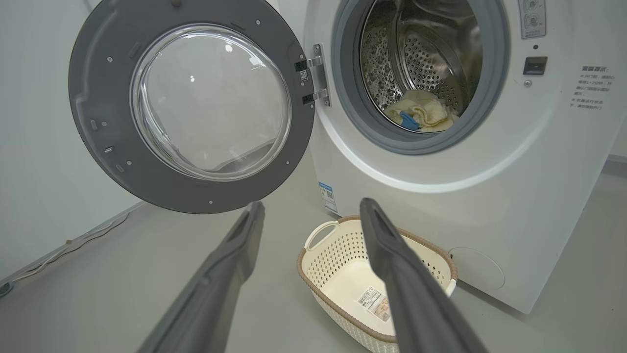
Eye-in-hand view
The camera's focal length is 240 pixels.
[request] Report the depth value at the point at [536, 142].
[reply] Estimated at 11.5 inches.
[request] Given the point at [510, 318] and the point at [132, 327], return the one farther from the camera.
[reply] The point at [132, 327], by depth.
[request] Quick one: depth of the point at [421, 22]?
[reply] Somewhere near 23.9 inches.
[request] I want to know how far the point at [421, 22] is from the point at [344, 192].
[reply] That's roughly 19.1 inches.
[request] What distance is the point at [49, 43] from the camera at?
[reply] 28.4 inches.
